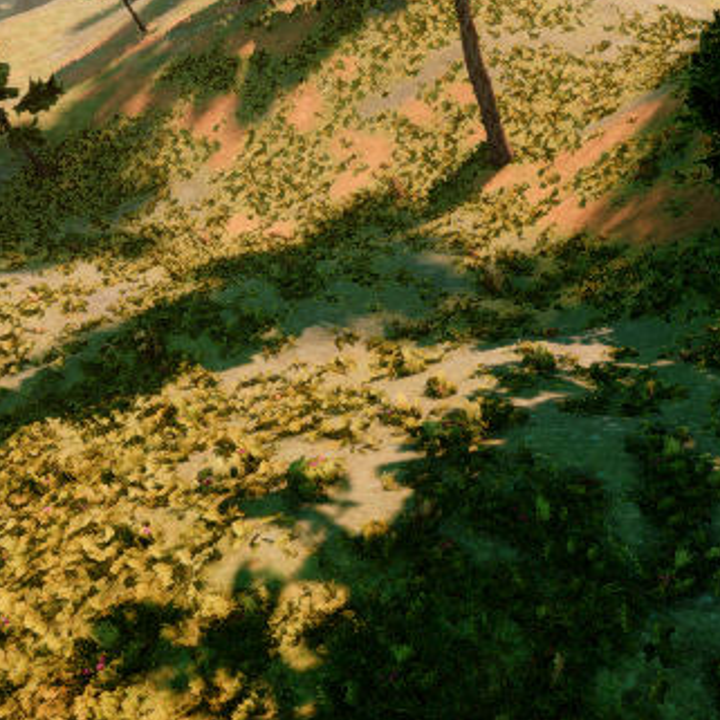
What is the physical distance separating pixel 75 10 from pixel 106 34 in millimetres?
12630

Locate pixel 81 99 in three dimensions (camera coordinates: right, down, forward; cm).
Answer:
(-1293, -1231, 3850)

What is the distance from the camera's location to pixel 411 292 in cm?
1967

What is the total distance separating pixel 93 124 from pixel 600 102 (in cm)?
2334

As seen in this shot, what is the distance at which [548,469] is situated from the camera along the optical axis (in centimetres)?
863

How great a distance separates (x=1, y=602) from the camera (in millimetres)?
8187

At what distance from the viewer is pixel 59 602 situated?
8.25 m

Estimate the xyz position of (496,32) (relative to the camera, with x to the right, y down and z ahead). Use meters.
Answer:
(6.09, -13.98, 31.55)

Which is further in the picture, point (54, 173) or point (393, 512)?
point (54, 173)

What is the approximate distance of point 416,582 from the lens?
7198 mm

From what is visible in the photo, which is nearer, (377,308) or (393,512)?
(393,512)

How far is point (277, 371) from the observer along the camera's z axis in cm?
1622

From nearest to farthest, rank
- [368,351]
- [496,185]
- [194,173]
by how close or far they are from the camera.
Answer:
1. [368,351]
2. [496,185]
3. [194,173]

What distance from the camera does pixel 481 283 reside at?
20561 mm

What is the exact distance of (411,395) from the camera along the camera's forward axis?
1254 centimetres

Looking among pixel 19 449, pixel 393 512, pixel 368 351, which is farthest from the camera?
pixel 368 351

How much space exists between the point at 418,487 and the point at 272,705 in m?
3.09

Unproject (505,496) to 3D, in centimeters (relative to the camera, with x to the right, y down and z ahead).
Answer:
(175, 164, 826)

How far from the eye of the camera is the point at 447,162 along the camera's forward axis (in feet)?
92.0

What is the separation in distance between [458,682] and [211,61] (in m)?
34.2

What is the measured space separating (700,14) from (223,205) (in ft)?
80.9

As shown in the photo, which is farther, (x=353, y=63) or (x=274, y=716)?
(x=353, y=63)

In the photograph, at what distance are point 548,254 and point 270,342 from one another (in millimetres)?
9224
